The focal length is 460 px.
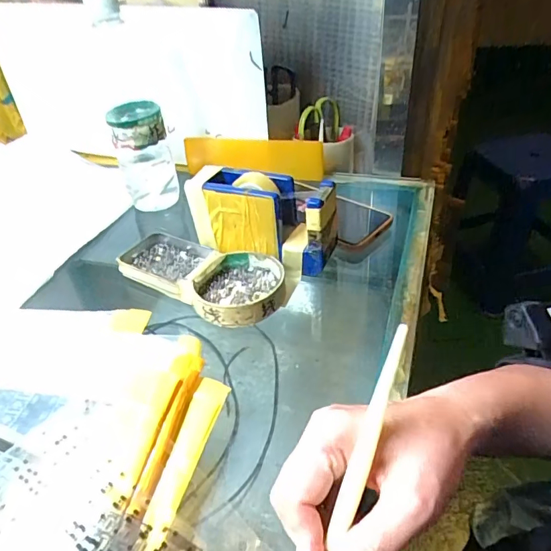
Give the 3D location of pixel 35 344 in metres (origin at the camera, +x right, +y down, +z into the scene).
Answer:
(-0.184, 0.053, 0.350)

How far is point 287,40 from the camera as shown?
0.648m

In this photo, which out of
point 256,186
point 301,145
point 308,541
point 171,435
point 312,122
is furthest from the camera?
point 312,122

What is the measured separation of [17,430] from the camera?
28.3cm

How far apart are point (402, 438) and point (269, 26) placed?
62.9 centimetres

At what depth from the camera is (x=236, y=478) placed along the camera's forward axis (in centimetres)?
45.2

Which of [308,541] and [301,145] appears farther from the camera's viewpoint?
[301,145]

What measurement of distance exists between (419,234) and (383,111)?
0.277 m

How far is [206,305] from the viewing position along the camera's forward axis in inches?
15.08

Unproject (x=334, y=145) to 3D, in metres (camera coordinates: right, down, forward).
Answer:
(0.080, -0.175, 0.615)

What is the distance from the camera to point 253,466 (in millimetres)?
459

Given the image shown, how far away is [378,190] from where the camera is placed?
58.1 centimetres

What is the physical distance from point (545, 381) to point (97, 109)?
2.308ft

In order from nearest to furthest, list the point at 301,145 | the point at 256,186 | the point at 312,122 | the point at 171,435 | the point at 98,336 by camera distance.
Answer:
the point at 171,435
the point at 98,336
the point at 256,186
the point at 301,145
the point at 312,122

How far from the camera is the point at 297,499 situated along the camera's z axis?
22.1cm

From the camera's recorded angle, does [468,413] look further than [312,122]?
No

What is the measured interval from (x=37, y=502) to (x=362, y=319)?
1.489 ft

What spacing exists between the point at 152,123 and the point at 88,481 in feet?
1.256

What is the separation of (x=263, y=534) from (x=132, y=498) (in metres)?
0.075

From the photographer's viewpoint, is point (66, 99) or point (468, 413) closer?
point (468, 413)

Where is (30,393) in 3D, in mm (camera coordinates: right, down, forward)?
(-163, 79, 304)

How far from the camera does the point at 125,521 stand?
23.7 centimetres

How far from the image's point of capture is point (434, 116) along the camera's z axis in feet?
2.153
